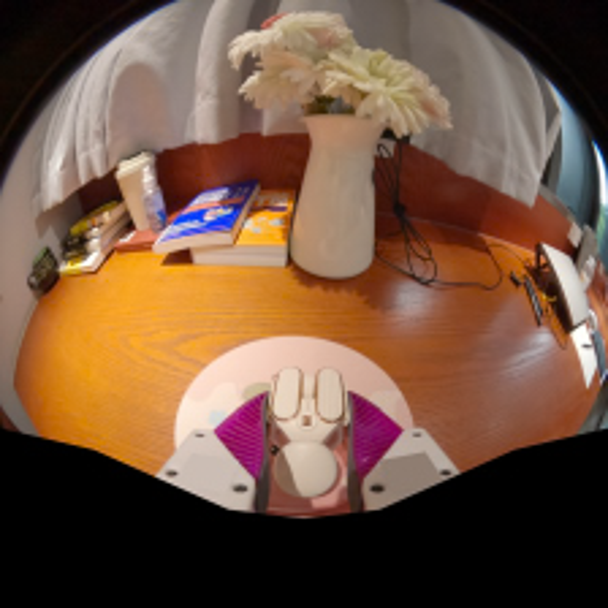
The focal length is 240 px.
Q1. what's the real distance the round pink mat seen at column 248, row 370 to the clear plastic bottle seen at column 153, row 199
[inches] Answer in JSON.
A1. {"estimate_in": 13.5}

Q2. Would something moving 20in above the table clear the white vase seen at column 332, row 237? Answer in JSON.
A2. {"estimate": true}

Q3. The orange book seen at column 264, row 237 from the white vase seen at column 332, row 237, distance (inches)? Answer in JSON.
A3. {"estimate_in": 4.1}

